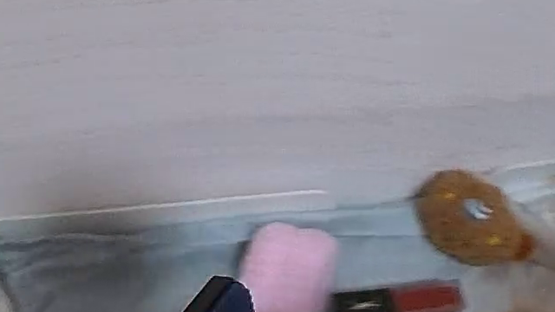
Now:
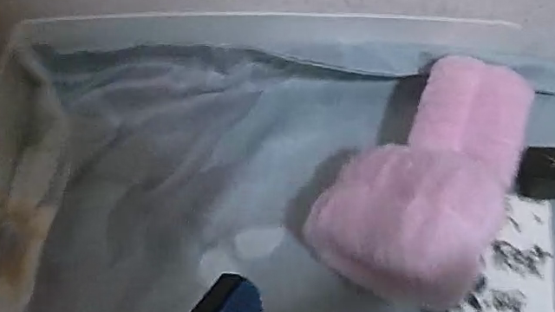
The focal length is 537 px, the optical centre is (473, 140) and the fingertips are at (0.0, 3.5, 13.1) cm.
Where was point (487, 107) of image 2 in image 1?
[295, 264]
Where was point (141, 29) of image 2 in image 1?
[48, 225]
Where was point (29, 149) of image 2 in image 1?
out of view
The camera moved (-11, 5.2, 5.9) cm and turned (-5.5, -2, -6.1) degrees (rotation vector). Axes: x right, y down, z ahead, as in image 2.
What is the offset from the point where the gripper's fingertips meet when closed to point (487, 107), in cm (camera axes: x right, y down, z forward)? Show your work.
Same point in image 1: (295, 264)
Lens distortion: too large to triangulate
Depth by eye ≈ 24.6 cm
Right of the camera = (x - centre x) · depth / focal length = (487 - 473) · 24.6 / 537 = 0.6 cm
Down from the camera = (y - centre y) · depth / focal length = (107 - 140) · 24.6 / 537 = -1.5 cm
Offset = (right, down, depth) - fingertips = (0.6, -1.5, 24.6) - (0.0, 3.5, 13.1) = (0.6, -5.0, 11.5) cm
Between the fingers? no
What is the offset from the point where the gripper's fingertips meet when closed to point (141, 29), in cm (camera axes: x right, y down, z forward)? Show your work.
Same point in image 1: (48, 225)
Lens distortion: too large to triangulate
Depth by eye ≈ 21.5 cm
Right of the camera ≈ -15.7 cm
Down from the camera ≈ -5.3 cm
Offset = (right, down, depth) - fingertips = (-15.7, -5.3, 21.5) - (0.0, 3.5, 13.1) = (-15.7, -8.8, 8.4) cm
Between the fingers? no
